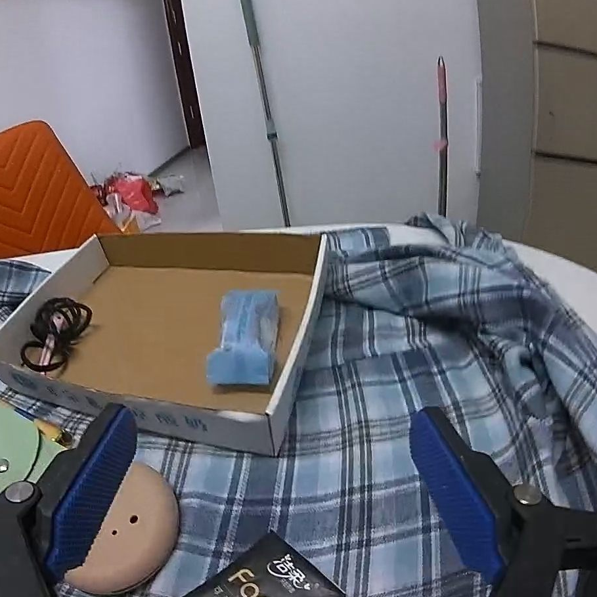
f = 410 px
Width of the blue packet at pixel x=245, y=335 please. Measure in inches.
That'd be about 1.5in.
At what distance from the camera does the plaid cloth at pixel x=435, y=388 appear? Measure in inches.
Looks like 9.3in.
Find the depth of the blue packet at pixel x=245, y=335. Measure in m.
Close to 0.255m.
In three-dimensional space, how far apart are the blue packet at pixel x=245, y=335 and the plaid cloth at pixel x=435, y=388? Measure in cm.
About 12.7cm, straight-line.
